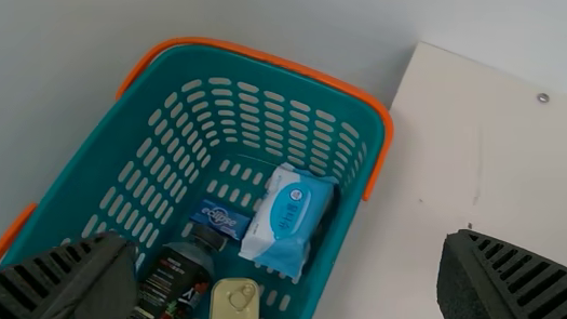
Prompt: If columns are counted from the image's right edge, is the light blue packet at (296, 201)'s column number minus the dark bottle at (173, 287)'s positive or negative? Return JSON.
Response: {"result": "negative"}

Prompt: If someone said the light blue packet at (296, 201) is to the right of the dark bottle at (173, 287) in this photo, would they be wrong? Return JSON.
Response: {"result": "no"}

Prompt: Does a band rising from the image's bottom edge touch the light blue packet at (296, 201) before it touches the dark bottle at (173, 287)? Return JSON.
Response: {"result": "no"}

